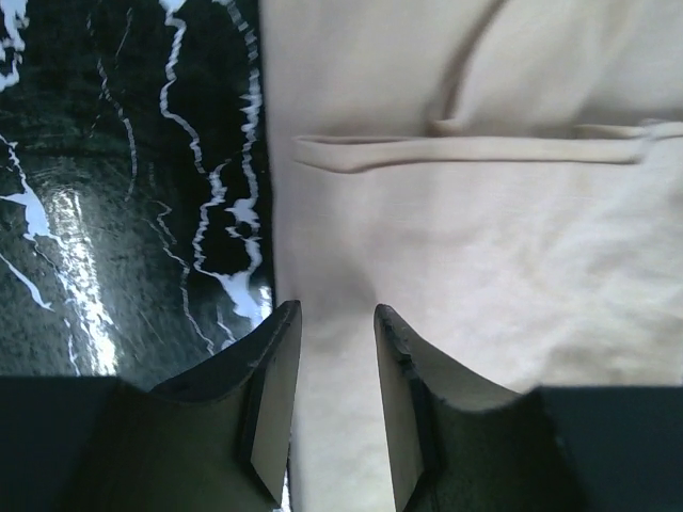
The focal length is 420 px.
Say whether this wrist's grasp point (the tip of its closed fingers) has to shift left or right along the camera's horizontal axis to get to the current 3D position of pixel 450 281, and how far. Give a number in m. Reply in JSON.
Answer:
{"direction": "right", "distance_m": 0.048}

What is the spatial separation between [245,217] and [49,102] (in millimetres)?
67

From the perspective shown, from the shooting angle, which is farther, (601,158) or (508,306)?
(508,306)

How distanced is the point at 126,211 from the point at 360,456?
0.484 ft

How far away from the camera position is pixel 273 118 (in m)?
0.14

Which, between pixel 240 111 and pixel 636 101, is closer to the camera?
pixel 240 111

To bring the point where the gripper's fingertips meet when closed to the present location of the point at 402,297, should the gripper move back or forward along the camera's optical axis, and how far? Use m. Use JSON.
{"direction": "forward", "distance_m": 0.024}

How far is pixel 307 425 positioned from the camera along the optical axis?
0.600 ft

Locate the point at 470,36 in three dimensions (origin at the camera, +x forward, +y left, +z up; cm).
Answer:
(14.8, -4.5, 8.0)

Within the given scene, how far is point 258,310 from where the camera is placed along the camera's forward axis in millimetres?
168

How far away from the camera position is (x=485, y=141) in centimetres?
15.0

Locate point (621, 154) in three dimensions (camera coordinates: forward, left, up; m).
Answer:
(0.170, -0.115, 0.044)

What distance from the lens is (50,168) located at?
0.13 m

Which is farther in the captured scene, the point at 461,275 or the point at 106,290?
the point at 461,275

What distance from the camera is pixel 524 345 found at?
0.702 feet

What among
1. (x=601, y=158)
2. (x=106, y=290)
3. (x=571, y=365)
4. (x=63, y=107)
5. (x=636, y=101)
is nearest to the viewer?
(x=63, y=107)

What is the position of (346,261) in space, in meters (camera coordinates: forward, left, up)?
(0.162, -0.001, -0.001)

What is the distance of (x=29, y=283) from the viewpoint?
5.30 inches

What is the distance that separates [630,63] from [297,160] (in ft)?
0.53

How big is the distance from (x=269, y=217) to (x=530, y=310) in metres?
0.14

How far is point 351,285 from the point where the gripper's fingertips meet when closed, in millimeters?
20

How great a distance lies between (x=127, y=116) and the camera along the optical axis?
129 millimetres

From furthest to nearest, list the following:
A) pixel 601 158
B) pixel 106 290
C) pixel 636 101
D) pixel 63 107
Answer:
pixel 636 101, pixel 601 158, pixel 106 290, pixel 63 107

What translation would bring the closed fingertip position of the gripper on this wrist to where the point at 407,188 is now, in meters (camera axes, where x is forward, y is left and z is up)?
(0.003, -0.025, 0.046)

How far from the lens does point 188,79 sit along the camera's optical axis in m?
0.13

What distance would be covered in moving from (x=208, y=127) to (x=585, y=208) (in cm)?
15.8

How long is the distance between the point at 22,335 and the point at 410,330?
5.09 inches
